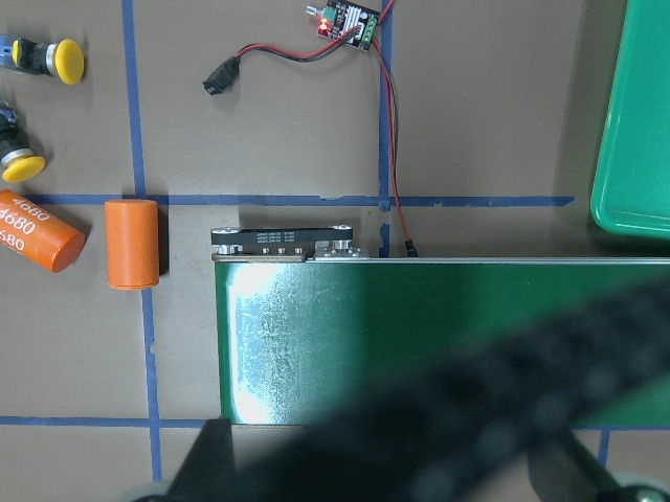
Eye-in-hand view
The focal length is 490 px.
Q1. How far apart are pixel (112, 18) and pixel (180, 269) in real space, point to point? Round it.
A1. 24 centimeters

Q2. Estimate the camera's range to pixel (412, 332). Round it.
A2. 43 centimeters

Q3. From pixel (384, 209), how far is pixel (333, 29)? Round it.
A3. 17 centimeters

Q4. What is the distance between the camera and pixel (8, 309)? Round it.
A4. 50 centimeters

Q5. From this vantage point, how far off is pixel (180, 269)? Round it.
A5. 49 centimeters

